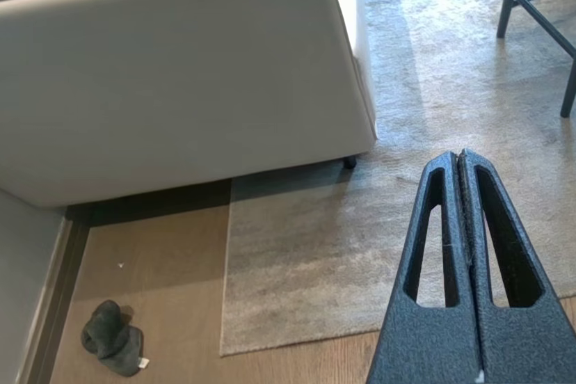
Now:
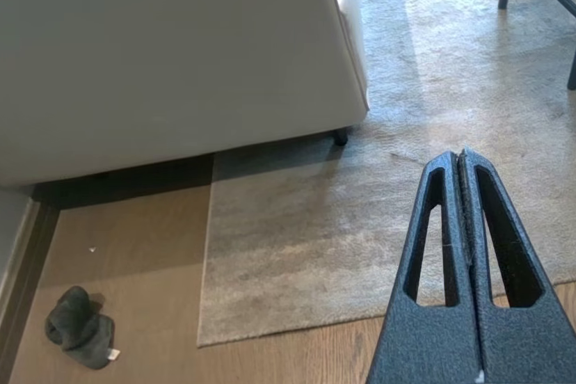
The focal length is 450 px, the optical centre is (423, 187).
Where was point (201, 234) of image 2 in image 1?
[221, 251]
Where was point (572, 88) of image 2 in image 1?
[564, 115]
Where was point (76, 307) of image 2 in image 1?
[109, 319]
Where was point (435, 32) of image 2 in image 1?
[437, 60]
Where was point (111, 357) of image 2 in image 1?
[141, 366]
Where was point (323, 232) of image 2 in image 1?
[334, 250]
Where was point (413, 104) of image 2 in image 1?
[417, 129]
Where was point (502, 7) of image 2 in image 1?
[500, 36]
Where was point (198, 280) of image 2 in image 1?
[219, 295]
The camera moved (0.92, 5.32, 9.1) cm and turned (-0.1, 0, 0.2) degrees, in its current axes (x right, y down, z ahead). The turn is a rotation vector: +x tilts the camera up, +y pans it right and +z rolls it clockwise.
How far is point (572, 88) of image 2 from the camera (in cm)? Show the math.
Match in image 1: (564, 115)
Lens distortion: small
With the camera's turn undone = (564, 115) rotated by (0.1, 0, -0.2) degrees = (564, 114)
Shift in y = 114 - 88 = 26 px
Pixels from centre = 114 - 187 = -73 px
Depth = (focal length × move down - pixels from centre × move ahead) / shift = (450 × 5.32 - (-73) × 9.1) / 26 = (2394 - (-664.3)) / 26 = 3058.3 / 26 = 117.6 cm
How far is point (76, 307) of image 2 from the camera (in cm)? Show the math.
Match in image 1: (109, 319)
Lens distortion: small
With the camera's turn undone = (109, 319) rotated by (0.1, 0, -0.2) degrees = (110, 319)
Shift in x = 110 - 76 = 34 px
Pixels from centre = 110 - 423 = -313 px
Depth = (focal length × move right - pixels from centre × move ahead) / shift = (450 × 0.92 - (-313) × 9.1) / 34 = (414 - (-2848.3)) / 34 = 3262.3 / 34 = 96.0 cm
